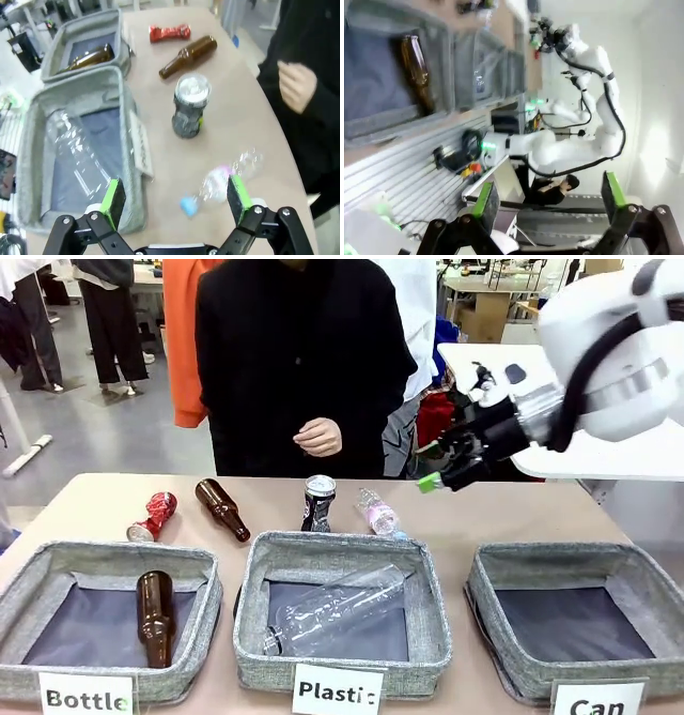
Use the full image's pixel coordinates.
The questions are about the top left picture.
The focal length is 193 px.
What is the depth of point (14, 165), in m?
0.446
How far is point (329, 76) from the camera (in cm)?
27.1
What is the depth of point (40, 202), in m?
0.300
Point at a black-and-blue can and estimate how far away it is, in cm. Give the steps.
Pixel: (191, 106)
Opposite edges: (173, 101), (203, 109)
Apparent size = sqrt((203 - 173)^2 + (109 - 101)^2) = 31 px
Physical size ≈ 4.9 cm
Distance from the camera = focal length * physical size / apparent size = 193 * 4.9 / 31 = 30.5 cm
